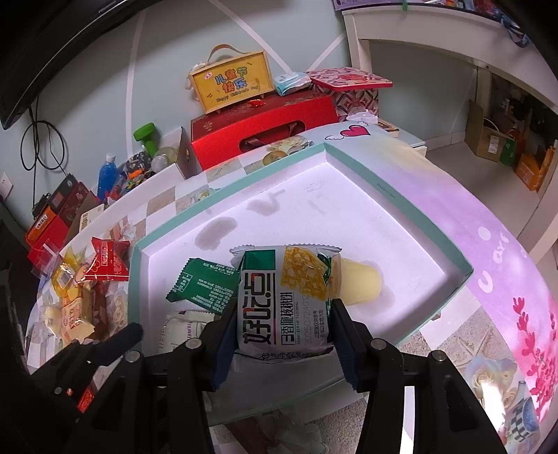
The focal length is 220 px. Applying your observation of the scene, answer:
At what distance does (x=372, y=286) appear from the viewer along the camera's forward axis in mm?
136

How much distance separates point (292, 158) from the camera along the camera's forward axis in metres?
0.26

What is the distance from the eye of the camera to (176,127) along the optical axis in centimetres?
52.9

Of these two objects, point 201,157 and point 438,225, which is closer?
point 438,225

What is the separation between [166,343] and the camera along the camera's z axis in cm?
15.7

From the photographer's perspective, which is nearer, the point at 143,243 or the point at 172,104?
the point at 143,243

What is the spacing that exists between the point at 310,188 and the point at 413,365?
21.9 cm

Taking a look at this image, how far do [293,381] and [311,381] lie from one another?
0.043ft

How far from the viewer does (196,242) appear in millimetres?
247

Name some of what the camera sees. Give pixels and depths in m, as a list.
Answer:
- dumbbell [149, 137]: 0.475 m

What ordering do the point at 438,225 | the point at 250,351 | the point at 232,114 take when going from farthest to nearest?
the point at 232,114
the point at 438,225
the point at 250,351

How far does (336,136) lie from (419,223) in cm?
23.2

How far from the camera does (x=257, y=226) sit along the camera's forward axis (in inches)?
9.19

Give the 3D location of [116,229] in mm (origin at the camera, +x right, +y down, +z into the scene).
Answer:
(-307, -31, 310)

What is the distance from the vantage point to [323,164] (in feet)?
0.88

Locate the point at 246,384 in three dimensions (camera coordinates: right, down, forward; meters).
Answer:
(-0.028, 0.108, 0.141)

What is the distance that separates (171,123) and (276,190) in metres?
0.51

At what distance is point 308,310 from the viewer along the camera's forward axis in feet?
0.34
